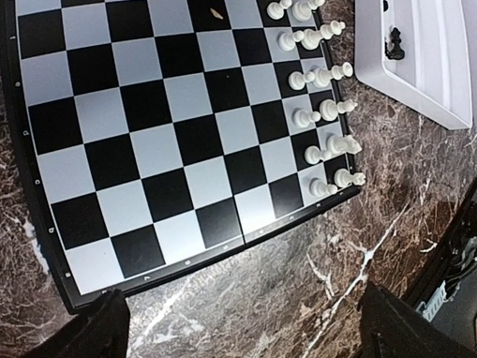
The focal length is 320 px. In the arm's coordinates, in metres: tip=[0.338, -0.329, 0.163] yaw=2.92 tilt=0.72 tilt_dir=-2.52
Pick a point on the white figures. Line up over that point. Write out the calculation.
White figures: pixel (316, 81)
Spot straight below the gripper: (146, 236)
Offset right in the image ≈ 0.152 m
Offset up in the image ≈ 0.123 m
Image right, in the arm's axes = (cos(yaw), sin(yaw)) = (cos(2.92), sin(2.92)) = (-0.976, 0.220)
Image up, in the arm's axes = (-sin(yaw), cos(yaw)) = (-0.220, -0.976)
Move = offset right · image right + offset up · image up = 0.152 · (-0.976, 0.220) + 0.123 · (-0.220, -0.976) = (-0.175, -0.087) m
Goal = tip + move = (0.338, -0.329) + (-0.175, -0.087) = (0.163, -0.416) m
Distance to move = √((-0.175)² + (-0.087)²) = 0.195 m
Lined up before moving (within 0.02 m)? 0.195 ≥ 0.02, so no
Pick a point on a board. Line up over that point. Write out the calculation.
Board: pixel (152, 99)
Spot straight below the gripper: (146, 236)
Offset right in the image ≈ 0.004 m
Offset up in the image ≈ 0.093 m
Image right, in the arm's axes = (cos(yaw), sin(yaw)) = (cos(2.92), sin(2.92)) = (-0.976, 0.220)
Image up, in the arm's axes = (-sin(yaw), cos(yaw)) = (-0.220, -0.976)
Move = offset right · image right + offset up · image up = 0.004 · (-0.976, 0.220) + 0.093 · (-0.220, -0.976) = (-0.024, -0.090) m
Goal = tip + move = (0.338, -0.329) + (-0.024, -0.090) = (0.314, -0.419) m
Distance to move = √((-0.024)² + (-0.090)²) = 0.093 m
Lined up before moving (within 0.02 m)? 0.093 ≥ 0.02, so no
